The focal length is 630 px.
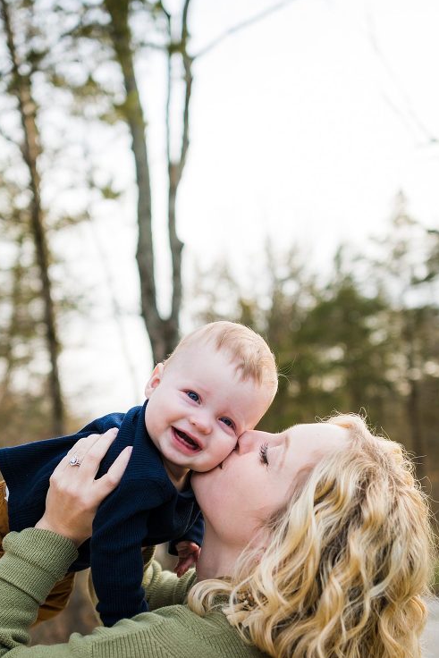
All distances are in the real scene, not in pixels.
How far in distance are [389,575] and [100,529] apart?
0.74 meters

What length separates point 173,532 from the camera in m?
1.90

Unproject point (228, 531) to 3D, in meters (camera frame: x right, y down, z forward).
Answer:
(0.02, 0.55, 1.68)

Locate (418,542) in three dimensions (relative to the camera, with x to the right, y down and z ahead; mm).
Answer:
(478, 513, 1497)

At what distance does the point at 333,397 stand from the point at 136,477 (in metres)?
11.5

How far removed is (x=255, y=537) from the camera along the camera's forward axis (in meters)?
1.62

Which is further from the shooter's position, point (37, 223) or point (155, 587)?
point (37, 223)

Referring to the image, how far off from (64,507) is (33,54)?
143 inches

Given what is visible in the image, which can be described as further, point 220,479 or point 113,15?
point 113,15

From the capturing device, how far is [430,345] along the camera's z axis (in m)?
18.9

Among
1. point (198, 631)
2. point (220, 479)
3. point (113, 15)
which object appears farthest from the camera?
point (113, 15)

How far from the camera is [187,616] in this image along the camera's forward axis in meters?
1.42

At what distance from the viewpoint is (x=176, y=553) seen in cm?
220

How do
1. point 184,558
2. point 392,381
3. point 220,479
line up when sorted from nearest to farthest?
point 220,479
point 184,558
point 392,381

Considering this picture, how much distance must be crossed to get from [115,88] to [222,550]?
15.7 ft

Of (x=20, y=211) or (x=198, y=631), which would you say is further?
(x=20, y=211)

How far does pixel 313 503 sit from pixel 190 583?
751 mm

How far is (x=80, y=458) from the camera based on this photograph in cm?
169

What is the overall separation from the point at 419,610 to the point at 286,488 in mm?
443

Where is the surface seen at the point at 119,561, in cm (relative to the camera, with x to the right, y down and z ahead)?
(-27, 62, 163)

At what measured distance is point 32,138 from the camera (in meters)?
8.58

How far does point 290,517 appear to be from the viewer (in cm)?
150

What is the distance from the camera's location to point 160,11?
4721 mm
